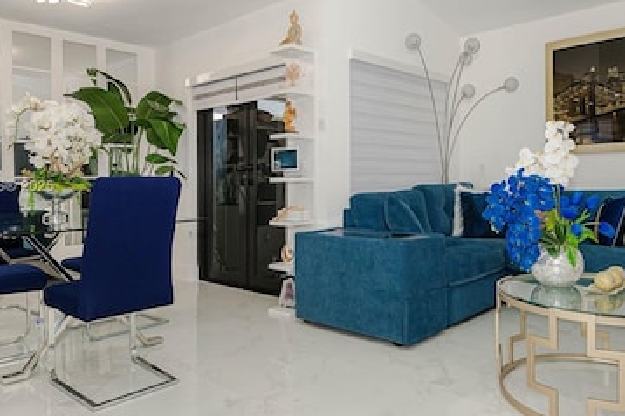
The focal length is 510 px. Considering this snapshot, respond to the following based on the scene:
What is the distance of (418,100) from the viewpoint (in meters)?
5.01

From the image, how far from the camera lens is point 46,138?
3.08 m

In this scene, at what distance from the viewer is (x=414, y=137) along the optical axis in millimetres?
5001

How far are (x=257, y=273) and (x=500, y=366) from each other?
9.48 ft

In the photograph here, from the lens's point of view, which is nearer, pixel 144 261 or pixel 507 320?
pixel 144 261

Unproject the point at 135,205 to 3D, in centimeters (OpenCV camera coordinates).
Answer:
(-79, -2, 251)

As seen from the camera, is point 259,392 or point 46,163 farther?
point 46,163

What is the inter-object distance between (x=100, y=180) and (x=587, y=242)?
3.24 metres

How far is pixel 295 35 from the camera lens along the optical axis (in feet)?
13.4

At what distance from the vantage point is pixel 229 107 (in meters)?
5.15

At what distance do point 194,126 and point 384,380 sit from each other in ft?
12.2

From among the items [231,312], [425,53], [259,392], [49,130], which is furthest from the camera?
[425,53]

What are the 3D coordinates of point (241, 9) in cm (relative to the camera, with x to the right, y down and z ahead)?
(-61, -178, 470)

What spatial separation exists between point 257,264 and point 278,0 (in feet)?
7.76

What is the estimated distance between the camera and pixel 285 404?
94.5 inches

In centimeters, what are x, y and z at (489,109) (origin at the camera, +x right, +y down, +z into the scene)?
(186, -103, 513)

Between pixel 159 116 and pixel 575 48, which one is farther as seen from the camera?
pixel 159 116

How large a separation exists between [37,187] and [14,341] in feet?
3.55

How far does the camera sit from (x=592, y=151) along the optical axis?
14.3 ft

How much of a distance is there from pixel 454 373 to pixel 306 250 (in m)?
1.40

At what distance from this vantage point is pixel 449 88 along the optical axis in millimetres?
5337

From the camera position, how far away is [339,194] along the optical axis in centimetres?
429

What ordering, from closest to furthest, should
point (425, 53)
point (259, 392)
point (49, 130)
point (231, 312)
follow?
1. point (259, 392)
2. point (49, 130)
3. point (231, 312)
4. point (425, 53)
